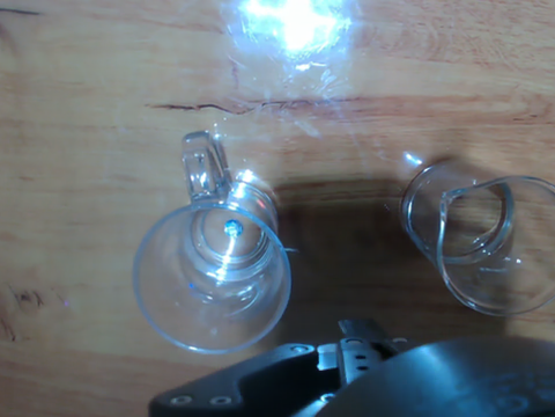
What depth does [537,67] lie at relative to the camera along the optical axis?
395mm

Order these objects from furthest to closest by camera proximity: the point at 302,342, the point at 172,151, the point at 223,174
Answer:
the point at 302,342, the point at 172,151, the point at 223,174

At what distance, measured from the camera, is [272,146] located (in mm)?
413

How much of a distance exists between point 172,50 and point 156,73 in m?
0.02

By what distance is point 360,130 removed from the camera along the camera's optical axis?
1.339ft

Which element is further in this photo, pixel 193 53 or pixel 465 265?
pixel 465 265

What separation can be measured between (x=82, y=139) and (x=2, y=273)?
137 mm

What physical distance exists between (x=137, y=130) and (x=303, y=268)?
0.572 ft

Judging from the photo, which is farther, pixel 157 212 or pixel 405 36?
pixel 157 212

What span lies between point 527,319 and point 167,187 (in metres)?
0.32

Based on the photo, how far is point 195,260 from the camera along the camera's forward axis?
16.14 inches

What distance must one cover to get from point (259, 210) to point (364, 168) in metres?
0.09

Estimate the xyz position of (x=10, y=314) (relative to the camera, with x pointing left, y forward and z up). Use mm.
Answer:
(229, 448, -91)

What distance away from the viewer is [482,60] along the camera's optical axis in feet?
1.29

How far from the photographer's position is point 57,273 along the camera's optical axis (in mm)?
439

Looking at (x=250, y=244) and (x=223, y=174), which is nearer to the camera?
(x=223, y=174)

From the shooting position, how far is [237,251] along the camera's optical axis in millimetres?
421

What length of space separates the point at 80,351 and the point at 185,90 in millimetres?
242

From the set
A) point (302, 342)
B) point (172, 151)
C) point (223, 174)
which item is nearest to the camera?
point (223, 174)

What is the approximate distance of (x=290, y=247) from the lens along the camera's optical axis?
0.43 m

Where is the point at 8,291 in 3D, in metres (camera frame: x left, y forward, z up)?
(0.229, 0.444, -0.070)

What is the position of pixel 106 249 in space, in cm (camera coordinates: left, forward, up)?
(14.2, 43.4, -3.4)

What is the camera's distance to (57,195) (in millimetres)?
425
